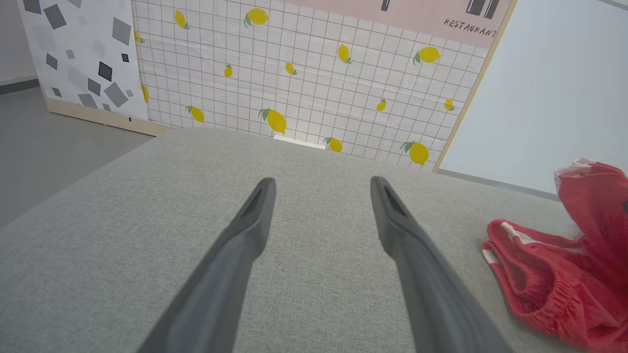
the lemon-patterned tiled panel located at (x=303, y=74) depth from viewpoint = 861 millimetres
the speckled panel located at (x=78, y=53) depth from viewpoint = 917 millimetres
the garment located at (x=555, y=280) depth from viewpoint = 198 millimetres
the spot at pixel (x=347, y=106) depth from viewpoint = 899 millimetres
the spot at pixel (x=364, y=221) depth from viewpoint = 291 millimetres
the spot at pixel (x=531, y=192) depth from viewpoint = 1114 millimetres
